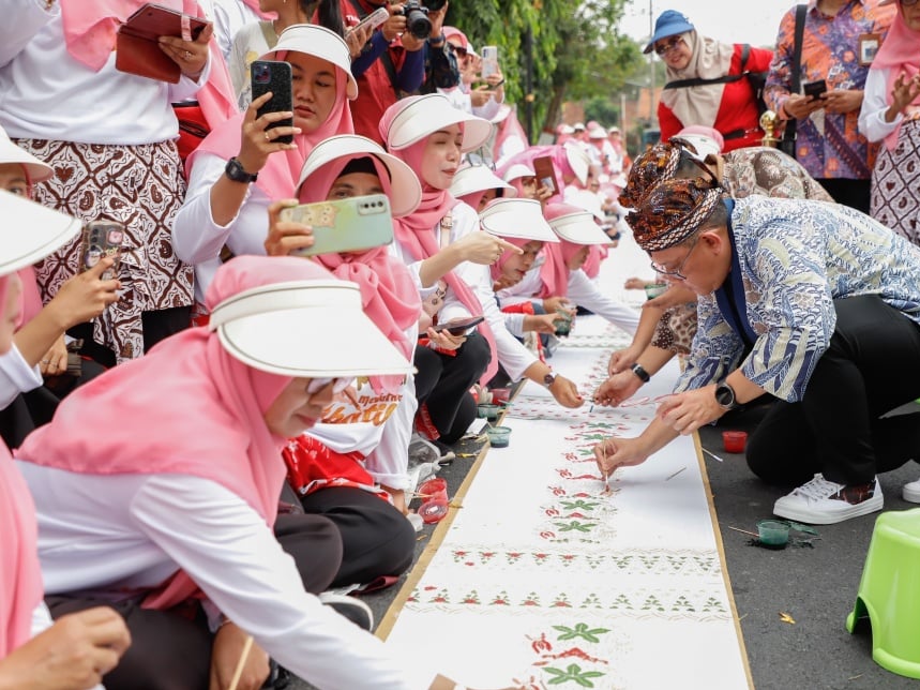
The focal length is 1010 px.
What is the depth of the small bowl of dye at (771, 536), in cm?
271.5
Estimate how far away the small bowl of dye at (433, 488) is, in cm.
301.2
